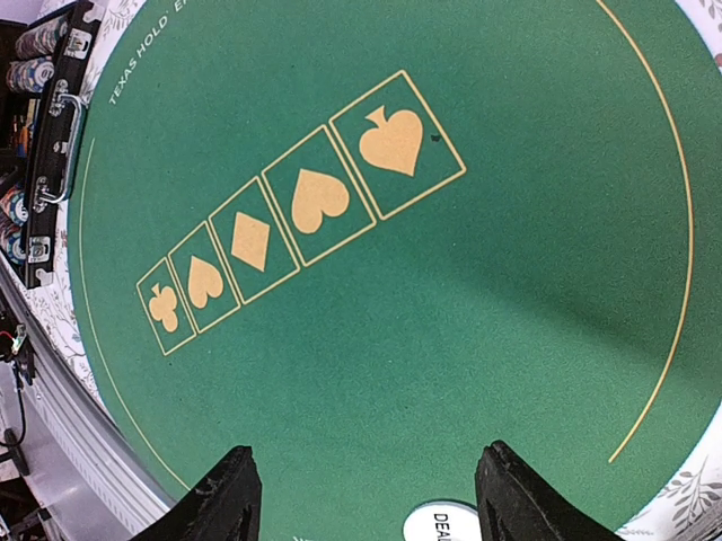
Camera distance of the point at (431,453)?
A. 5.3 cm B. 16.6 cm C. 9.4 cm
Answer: B. 16.6 cm
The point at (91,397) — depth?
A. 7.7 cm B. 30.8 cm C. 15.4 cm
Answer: B. 30.8 cm
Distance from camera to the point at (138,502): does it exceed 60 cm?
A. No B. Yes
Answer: A. No
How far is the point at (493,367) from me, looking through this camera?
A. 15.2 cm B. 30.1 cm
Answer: A. 15.2 cm
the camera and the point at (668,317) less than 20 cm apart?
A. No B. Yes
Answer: B. Yes
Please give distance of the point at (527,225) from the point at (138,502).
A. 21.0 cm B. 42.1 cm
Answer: B. 42.1 cm
